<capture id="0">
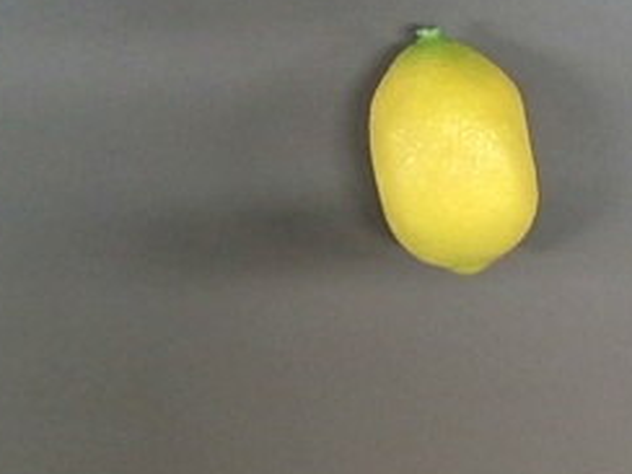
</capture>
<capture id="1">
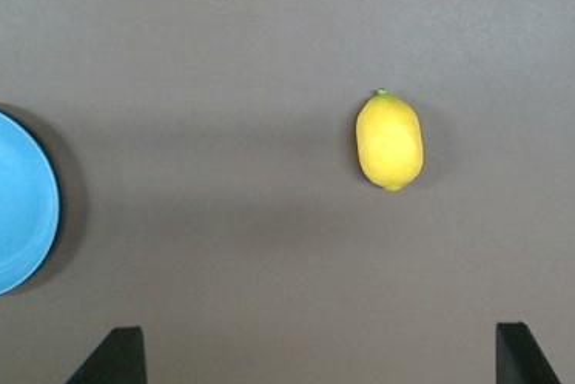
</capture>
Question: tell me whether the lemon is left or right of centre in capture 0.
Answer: right

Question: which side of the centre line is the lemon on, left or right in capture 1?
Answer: right

